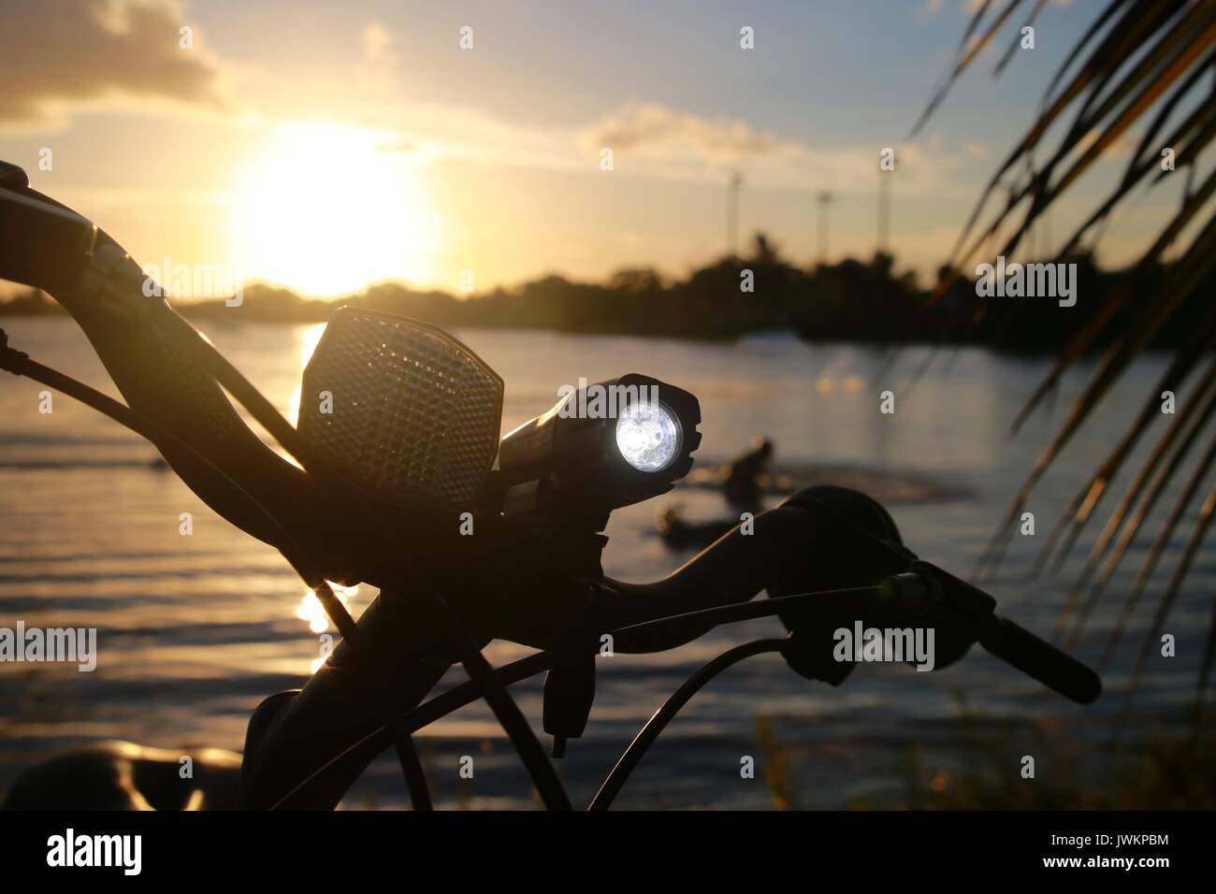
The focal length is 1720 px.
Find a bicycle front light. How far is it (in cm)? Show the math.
Position in the image: (600, 449)
Opposite edges: (502, 485), (700, 412)
Apparent size = √((700 - 502)² + (485 - 412)²) = 211 px
True size ≈ 6.5 cm
Distance from the camera = focal length · true size / apparent size = 1720 · 6.5 / 211 = 53.0 cm
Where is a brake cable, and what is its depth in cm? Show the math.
Position in the image: (542, 662)
Opposite edges: (270, 808), (878, 583)
Apparent size = √((878 - 270)² + (808 - 583)²) = 648 px
True size ≈ 20.4 cm
Distance from the camera = focal length · true size / apparent size = 1720 · 20.4 / 648 = 54.1 cm
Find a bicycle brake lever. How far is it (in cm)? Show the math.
Position in the image: (1010, 638)
Opposite edges: (913, 565), (1095, 699)
Apparent size = √((1095 - 913)² + (699 - 565)²) = 226 px
True size ≈ 8.1 cm
Distance from the camera = focal length · true size / apparent size = 1720 · 8.1 / 226 = 61.6 cm
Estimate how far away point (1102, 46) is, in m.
0.569
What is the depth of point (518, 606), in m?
0.530
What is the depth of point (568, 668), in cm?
55.4
